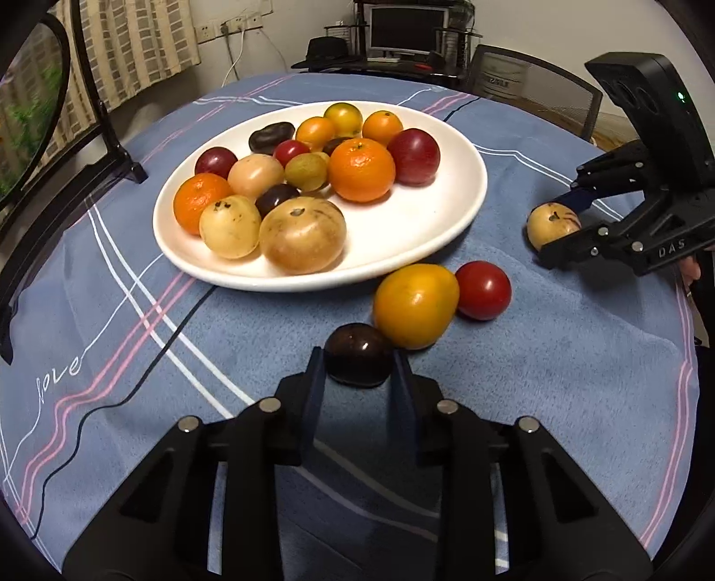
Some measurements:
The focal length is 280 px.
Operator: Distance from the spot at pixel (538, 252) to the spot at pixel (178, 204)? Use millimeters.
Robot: 242 mm
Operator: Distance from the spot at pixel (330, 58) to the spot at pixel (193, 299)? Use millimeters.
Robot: 1265 mm
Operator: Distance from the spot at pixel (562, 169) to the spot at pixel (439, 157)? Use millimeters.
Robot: 177 mm
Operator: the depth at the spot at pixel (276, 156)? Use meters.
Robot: 0.194 m.
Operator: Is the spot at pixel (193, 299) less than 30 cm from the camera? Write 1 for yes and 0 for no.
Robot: 1
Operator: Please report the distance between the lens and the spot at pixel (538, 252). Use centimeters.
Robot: Roughly 15.7 cm from the viewpoint.
